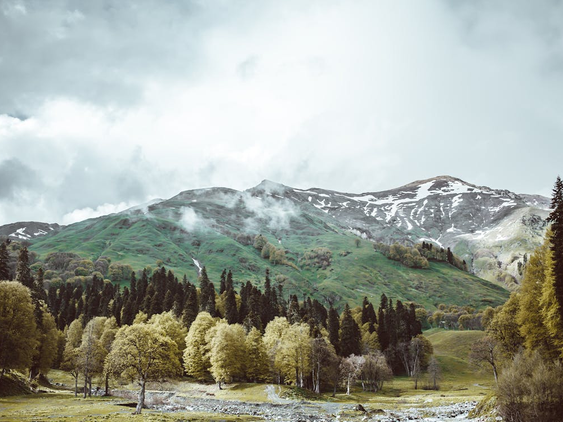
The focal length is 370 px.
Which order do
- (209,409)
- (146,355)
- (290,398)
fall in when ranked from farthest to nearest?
(290,398) > (209,409) > (146,355)

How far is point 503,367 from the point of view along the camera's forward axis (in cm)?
4224

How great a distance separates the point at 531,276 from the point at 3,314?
87.9 m

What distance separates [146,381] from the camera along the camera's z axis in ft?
181

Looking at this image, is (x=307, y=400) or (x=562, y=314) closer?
(x=562, y=314)

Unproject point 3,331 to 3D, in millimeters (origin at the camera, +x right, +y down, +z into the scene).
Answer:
(-47117, 20434, 61442)

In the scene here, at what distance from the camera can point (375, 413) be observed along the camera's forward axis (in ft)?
201

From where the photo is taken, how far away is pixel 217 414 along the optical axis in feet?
182

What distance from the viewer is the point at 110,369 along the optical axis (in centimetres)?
6317

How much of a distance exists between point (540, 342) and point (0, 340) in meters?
83.5

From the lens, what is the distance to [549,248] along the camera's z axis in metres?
49.5

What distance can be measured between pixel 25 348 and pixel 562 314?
268 ft

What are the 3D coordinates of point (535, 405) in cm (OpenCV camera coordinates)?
(2376, 1830, 3506)

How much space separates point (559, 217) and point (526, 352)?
19.3 metres

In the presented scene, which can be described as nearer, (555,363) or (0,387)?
(555,363)

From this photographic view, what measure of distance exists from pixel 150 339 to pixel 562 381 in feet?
168

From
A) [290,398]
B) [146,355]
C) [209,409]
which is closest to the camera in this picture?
[146,355]

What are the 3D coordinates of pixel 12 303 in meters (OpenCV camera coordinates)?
(-48.10, 16.53, 64.86)

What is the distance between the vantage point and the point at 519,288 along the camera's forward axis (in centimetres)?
6479

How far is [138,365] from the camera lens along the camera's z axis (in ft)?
179

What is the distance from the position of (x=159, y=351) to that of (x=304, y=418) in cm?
2395

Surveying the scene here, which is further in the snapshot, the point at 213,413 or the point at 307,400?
the point at 307,400

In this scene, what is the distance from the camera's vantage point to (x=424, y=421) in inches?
2048
